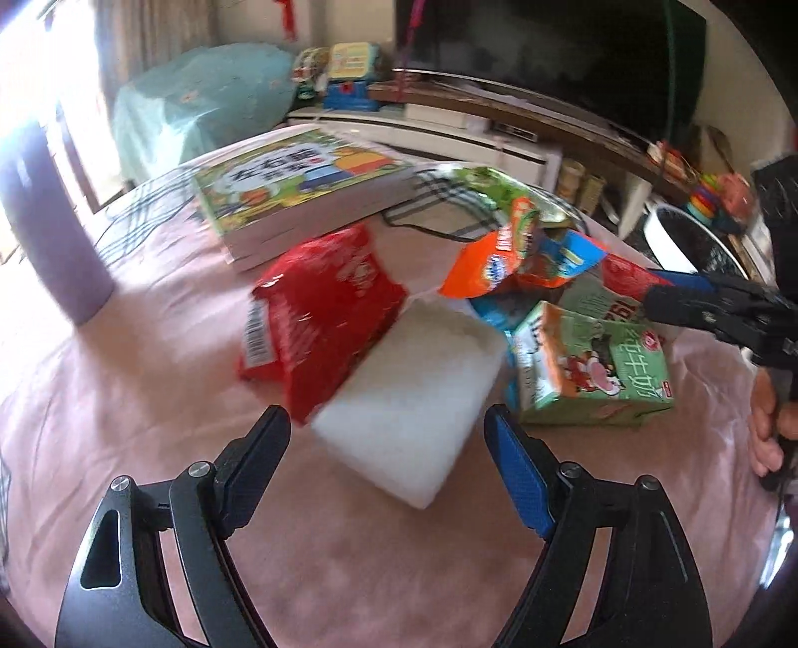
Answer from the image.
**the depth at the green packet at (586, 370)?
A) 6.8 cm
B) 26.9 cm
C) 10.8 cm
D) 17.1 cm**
C

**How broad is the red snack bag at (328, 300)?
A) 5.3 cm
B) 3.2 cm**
A

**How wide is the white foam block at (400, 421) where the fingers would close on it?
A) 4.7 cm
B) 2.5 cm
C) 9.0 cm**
A

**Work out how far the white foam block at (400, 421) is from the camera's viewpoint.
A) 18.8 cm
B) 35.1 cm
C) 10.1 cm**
C

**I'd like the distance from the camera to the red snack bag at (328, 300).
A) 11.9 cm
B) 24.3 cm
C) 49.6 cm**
A

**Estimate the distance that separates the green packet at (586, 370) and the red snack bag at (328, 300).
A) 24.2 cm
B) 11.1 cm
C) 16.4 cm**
B

